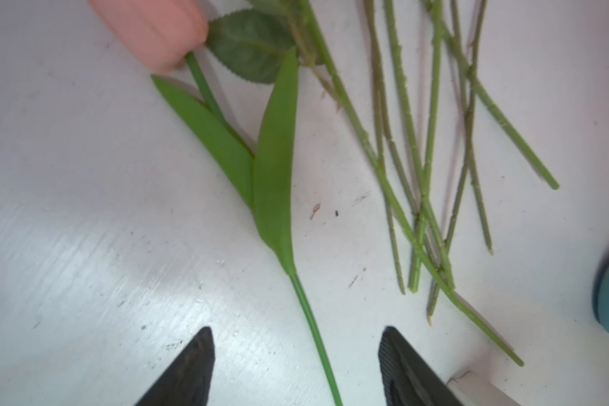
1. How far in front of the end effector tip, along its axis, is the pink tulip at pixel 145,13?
roughly 2.3 inches
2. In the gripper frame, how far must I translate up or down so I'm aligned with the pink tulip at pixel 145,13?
4.0 inches up
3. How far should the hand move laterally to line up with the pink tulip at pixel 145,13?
2.3 inches left
